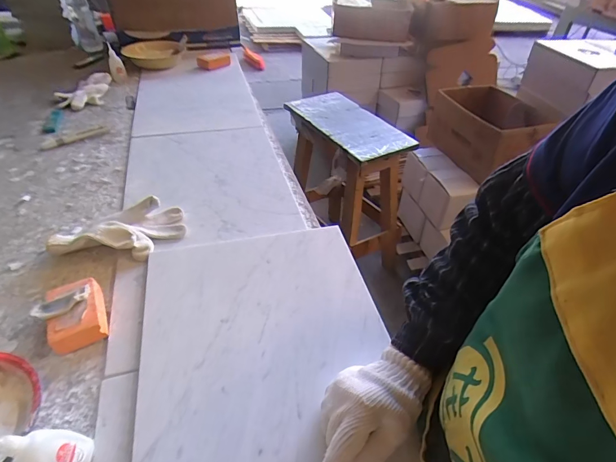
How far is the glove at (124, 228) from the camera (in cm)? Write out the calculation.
Endpoints: (58, 254), (176, 207)
Actual span ≈ 20.3 cm
Span in pixels = √((176 - 58)² + (254 - 207)²) = 127 px
Focal length ≈ 370 px
Depth = focal length · actual span / span in pixels = 370 · 20.3 / 127 = 59.1 cm
